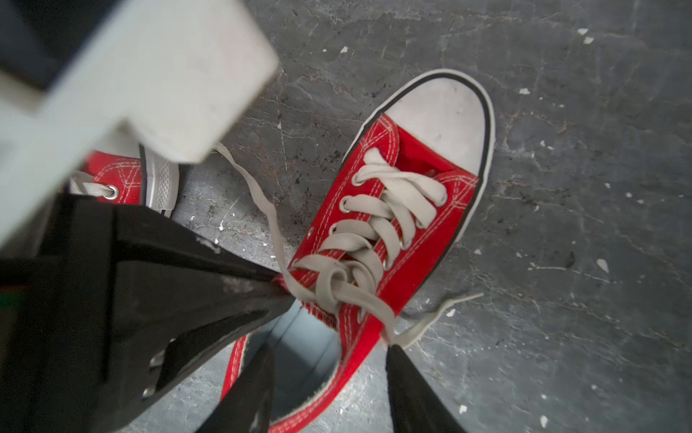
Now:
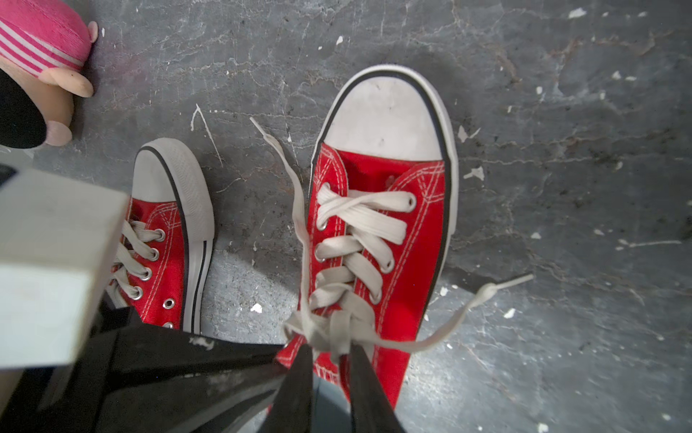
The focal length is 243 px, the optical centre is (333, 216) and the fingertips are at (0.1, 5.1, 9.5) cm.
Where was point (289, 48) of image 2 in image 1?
[294, 40]
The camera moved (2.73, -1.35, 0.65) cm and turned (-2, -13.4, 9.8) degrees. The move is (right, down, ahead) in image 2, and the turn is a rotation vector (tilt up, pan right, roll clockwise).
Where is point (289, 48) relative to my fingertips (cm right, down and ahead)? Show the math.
In image 1: (294, 40)
Lens distortion: small
With the camera's turn undone = (294, 40) rotated by (2, 13.4, -9.8) degrees = (321, 36)
Parallax in x = 321 - 289 = 32 px
Pixels from centre = 321 - 333 = -12 px
Depth = (focal length * move right - pixels from centre * move ahead) / parallax = (243 * 2.73 - (-12) * 0.65) / 32 = (663.39 - (-7.8)) / 32 = 671.19 / 32 = 21.0 cm
Right of the camera ≈ -3.8 cm
Down from the camera ≈ -13.5 cm
Offset = (right, down, depth) - fingertips = (-3.8, -13.5, 21.0) - (0.1, 5.1, 9.5) = (-3.9, -18.6, 11.5) cm
Between the fingers? no
